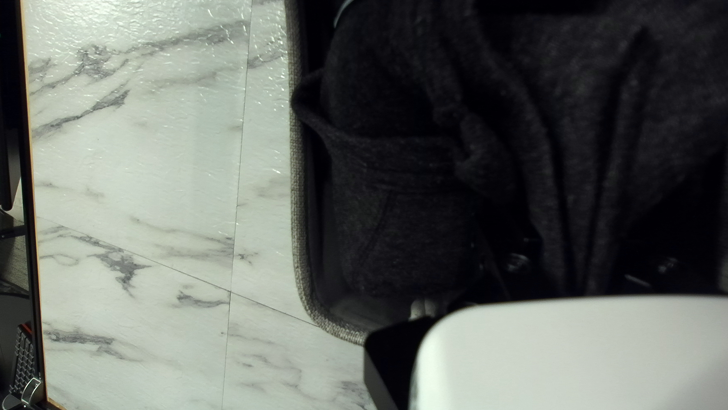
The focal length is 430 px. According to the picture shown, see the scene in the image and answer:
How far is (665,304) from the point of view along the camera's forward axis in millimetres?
80

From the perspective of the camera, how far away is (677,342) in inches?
2.81

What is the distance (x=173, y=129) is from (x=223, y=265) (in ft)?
0.459

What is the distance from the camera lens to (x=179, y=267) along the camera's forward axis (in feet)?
1.451

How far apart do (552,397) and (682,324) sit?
0.031m

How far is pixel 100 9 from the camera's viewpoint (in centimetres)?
42.3

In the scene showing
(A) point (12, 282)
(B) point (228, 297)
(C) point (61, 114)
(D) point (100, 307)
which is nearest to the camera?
(B) point (228, 297)

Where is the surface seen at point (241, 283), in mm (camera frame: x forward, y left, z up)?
(411, 118, -75)

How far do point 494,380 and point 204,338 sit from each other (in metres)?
0.436

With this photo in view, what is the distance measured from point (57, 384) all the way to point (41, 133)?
0.341 metres

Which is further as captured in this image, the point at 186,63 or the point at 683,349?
the point at 186,63

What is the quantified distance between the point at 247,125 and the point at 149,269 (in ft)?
0.689

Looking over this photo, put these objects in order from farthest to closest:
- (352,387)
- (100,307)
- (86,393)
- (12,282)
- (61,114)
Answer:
(12,282)
(86,393)
(100,307)
(61,114)
(352,387)

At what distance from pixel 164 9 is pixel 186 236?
0.704 ft

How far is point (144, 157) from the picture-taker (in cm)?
43.5

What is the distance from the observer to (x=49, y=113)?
483mm

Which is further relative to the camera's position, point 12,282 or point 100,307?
point 12,282

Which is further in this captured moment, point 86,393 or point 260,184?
point 86,393

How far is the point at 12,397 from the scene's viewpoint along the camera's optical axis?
615mm

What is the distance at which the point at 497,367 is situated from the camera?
0.069m

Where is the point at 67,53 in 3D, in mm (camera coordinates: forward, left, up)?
(453, 316, 161)

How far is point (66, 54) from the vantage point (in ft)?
1.490

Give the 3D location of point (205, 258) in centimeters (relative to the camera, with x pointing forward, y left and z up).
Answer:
(42.5, 15.8, -5.3)
